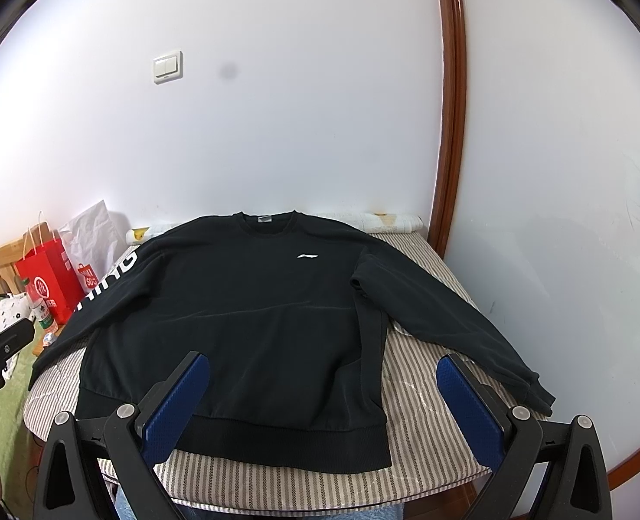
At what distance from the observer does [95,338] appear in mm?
363

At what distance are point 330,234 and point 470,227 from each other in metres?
0.368

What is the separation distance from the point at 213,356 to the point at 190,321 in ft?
0.304

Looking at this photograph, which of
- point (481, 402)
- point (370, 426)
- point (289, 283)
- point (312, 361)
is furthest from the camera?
point (289, 283)

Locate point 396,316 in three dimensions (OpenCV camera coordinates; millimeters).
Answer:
(125, 91, 422)

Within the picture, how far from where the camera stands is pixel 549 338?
370mm

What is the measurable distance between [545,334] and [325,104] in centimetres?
71.8

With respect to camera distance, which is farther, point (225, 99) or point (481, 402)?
point (225, 99)

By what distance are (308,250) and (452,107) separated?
20.94 inches

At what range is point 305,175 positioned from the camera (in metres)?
0.683

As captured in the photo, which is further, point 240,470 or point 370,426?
point 370,426

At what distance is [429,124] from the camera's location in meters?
0.616

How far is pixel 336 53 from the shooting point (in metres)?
0.529

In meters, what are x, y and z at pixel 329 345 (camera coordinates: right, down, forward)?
(0.014, 0.121, 0.368)

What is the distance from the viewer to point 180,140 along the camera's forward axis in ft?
2.025

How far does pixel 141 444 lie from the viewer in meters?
0.053

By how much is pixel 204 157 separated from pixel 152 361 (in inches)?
20.93

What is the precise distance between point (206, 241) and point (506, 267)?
2.402ft

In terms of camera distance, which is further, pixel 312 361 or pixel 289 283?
pixel 289 283

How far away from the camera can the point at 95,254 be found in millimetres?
621

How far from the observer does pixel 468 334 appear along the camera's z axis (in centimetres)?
37.7

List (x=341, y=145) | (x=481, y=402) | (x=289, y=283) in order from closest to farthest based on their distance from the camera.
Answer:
(x=481, y=402), (x=289, y=283), (x=341, y=145)

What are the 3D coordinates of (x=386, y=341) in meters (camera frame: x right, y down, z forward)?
(0.102, 0.123, 0.393)
